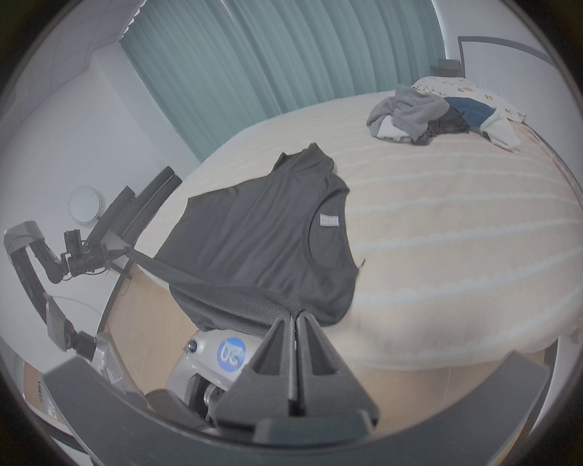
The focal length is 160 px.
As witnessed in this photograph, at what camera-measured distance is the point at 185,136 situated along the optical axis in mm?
1912

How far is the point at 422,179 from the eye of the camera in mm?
246

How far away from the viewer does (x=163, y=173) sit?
1.804 metres

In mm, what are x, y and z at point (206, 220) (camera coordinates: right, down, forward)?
(-255, -37, 439)

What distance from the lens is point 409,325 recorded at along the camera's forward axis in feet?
0.458

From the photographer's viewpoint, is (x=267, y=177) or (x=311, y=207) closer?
(x=311, y=207)

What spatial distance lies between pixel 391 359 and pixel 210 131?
2.572 m

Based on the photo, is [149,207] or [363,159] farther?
[149,207]

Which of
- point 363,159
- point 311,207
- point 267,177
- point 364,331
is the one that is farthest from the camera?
point 267,177

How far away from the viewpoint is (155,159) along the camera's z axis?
1695 mm

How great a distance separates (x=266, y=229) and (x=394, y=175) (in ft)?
0.949

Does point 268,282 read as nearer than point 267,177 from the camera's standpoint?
Yes

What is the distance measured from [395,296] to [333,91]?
5.554ft

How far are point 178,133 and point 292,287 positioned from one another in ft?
9.571

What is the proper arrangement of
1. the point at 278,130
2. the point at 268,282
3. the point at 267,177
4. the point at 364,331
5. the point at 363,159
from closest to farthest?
1. the point at 364,331
2. the point at 268,282
3. the point at 363,159
4. the point at 267,177
5. the point at 278,130

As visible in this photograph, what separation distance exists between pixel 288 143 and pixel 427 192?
530 millimetres

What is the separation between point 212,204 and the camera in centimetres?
48.7

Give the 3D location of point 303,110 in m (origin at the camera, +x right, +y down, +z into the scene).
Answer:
(0.096, -0.927, 1.007)

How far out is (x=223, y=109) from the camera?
1501 mm

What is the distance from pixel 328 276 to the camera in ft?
0.684

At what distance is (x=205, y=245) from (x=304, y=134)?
57.9 centimetres

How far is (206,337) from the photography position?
0.388 m

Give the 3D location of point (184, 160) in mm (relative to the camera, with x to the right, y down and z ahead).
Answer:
(-1692, -1152, 2069)
